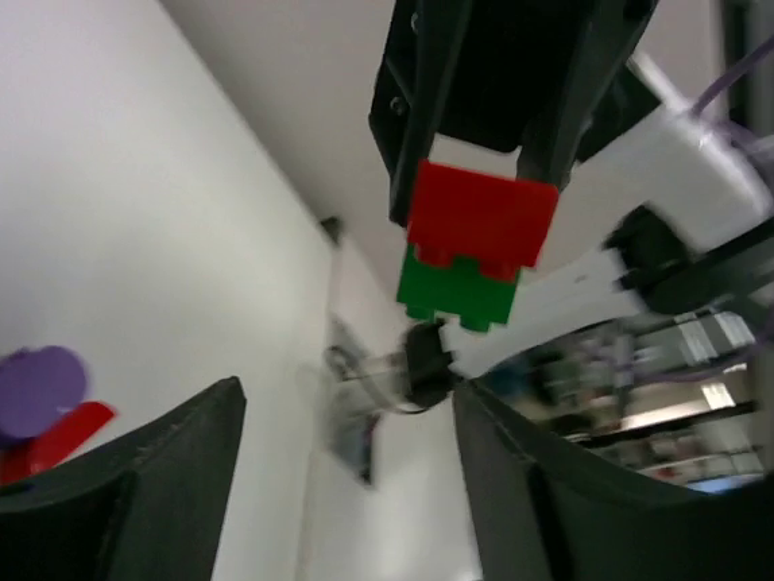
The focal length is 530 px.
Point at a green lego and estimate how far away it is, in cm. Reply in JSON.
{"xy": [455, 290], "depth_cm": 14.1}
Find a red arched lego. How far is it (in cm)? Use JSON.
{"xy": [491, 219], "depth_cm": 12.3}
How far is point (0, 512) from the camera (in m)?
0.054
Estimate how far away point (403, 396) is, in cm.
61.6
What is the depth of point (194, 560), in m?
0.109
